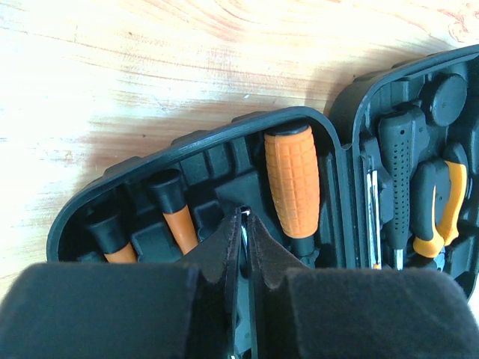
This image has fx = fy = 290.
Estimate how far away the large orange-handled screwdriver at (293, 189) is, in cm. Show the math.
True size ≈ 2.5 cm
Edges: (272, 193), (318, 186)
Size in the image = √((318 - 272)² + (193 - 186)²) = 47 px
Depth = focal length × true size / size in the image = 290 × 2.5 / 47 = 15.4 cm
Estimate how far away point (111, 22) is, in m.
0.122
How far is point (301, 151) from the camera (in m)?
0.140
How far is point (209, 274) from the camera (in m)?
0.072
